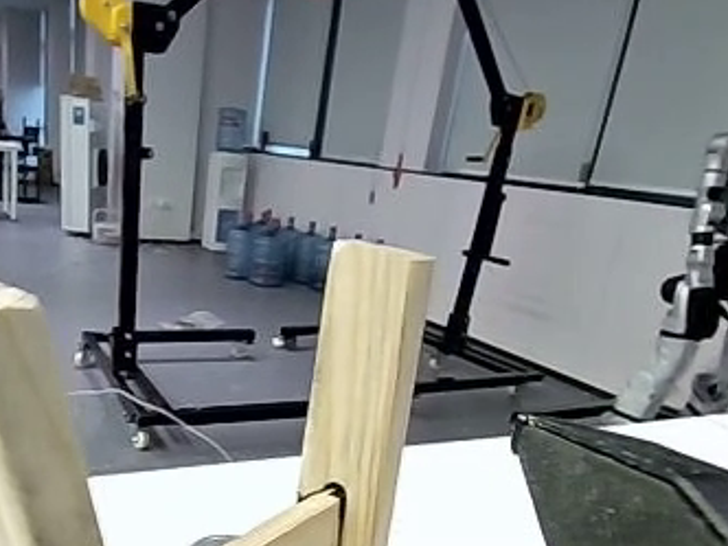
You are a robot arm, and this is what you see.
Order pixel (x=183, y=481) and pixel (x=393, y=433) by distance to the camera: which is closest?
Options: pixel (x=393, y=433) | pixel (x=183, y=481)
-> pixel (x=393, y=433)
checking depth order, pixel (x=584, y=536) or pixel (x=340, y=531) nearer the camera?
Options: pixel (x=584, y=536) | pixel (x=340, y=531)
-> pixel (x=584, y=536)
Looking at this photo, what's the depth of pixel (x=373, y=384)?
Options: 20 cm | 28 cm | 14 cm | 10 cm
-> 20 cm
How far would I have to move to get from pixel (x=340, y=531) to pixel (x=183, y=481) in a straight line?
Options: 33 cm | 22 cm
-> 33 cm
